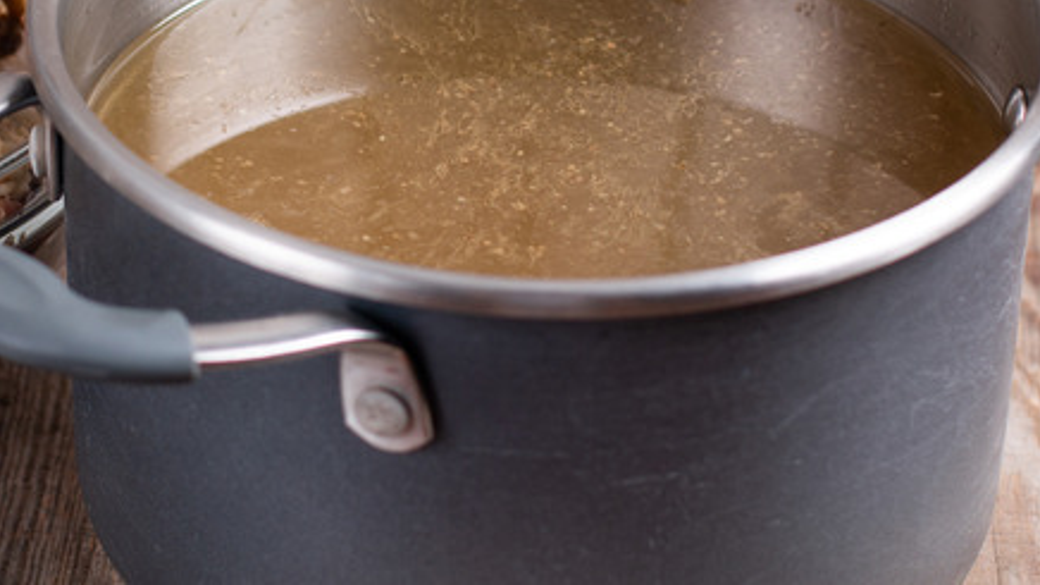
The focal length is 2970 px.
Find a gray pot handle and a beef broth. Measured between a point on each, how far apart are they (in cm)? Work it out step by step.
Gray pot handle: at (75, 321), depth ≈ 52.9 cm
Beef broth: at (549, 106), depth ≈ 65.6 cm
Difference across the image ≈ 10.2 cm
Depth difference = 65.6 − 52.9 = 12.7 cm
Total distance = √(difference across the image² + depth difference²) = √(10.2² + 12.7²) = 16.3 cm
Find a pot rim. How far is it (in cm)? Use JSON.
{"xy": [492, 285], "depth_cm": 52.9}
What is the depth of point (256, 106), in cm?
66.5
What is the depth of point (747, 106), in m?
0.66
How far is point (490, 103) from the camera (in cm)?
65.8
